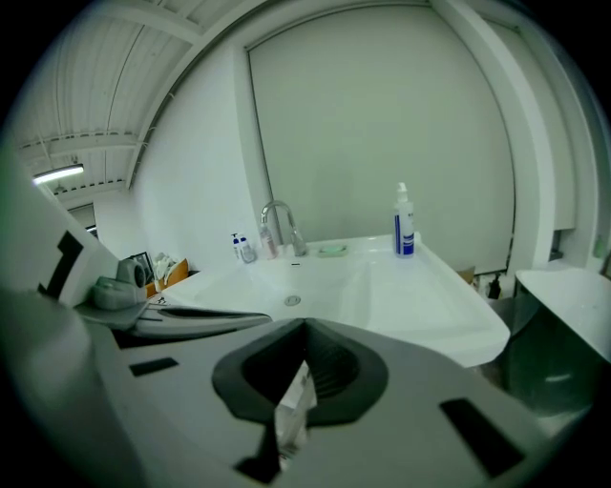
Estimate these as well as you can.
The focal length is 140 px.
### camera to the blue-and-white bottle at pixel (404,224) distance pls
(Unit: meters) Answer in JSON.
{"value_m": 0.396}

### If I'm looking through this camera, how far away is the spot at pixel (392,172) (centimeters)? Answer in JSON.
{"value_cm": 63.3}

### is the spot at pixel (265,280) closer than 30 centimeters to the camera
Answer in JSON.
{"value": false}

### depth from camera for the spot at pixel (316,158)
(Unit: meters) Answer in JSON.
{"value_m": 0.734}

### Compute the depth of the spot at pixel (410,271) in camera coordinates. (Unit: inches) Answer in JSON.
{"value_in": 13.4}

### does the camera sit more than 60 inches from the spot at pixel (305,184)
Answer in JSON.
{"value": false}

